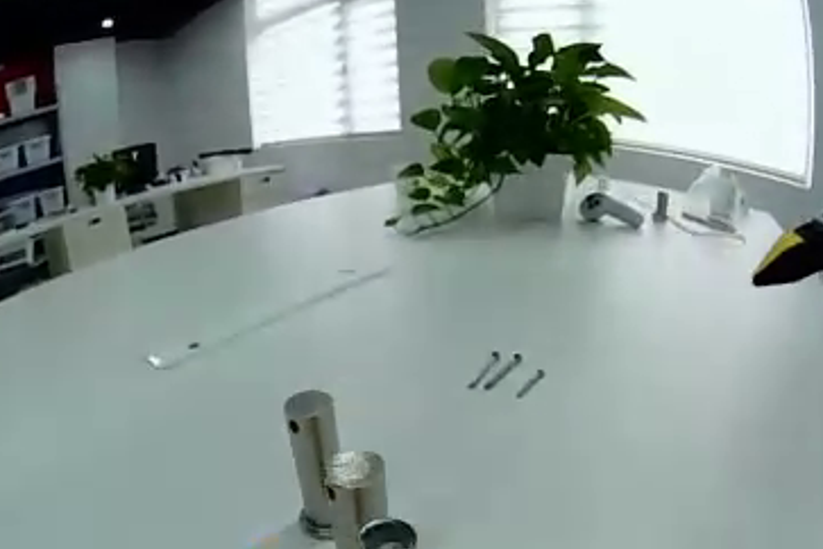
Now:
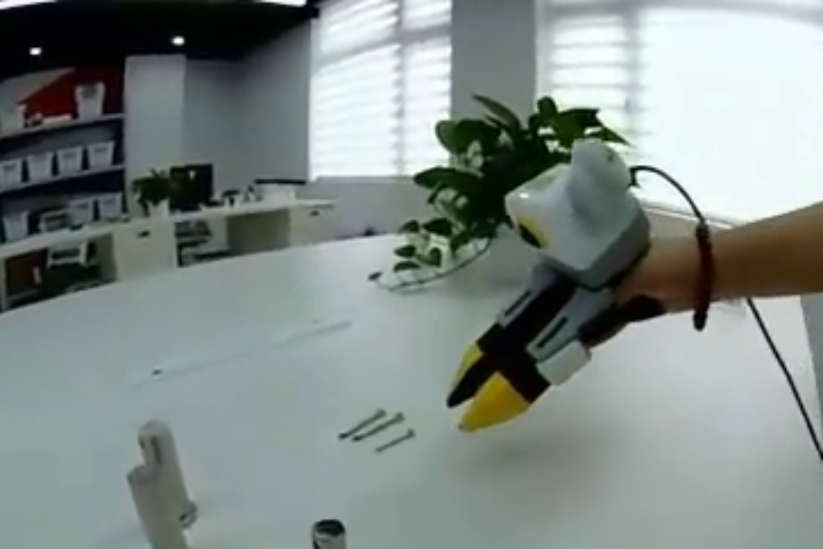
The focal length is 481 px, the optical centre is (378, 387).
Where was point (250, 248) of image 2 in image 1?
[205, 221]
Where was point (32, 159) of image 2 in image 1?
out of view
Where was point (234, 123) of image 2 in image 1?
[170, 101]
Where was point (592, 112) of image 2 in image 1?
[595, 46]
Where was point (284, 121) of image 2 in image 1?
[222, 92]
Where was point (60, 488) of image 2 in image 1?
[128, 512]
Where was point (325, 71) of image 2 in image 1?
[261, 37]
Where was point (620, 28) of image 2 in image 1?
out of view
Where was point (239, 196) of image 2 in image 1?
[184, 172]
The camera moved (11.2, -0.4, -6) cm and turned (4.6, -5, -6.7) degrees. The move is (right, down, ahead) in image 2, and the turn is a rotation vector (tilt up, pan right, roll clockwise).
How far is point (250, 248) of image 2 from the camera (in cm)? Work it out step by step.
Same point in image 1: (205, 221)
Lens distortion: too large to triangulate
Depth ≈ 366.7 cm
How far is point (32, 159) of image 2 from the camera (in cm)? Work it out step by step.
Same point in image 1: out of view, so can't triangulate
Depth ≈ 345.6 cm
